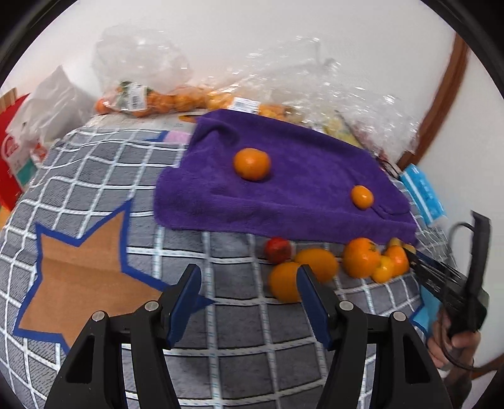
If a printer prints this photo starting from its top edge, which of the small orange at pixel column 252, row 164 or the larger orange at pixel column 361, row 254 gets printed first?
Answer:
The small orange.
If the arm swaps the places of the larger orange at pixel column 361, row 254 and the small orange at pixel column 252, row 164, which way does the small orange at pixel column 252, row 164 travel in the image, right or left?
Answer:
Right.
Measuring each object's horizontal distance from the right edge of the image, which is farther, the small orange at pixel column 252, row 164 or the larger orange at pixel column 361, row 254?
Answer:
The small orange.
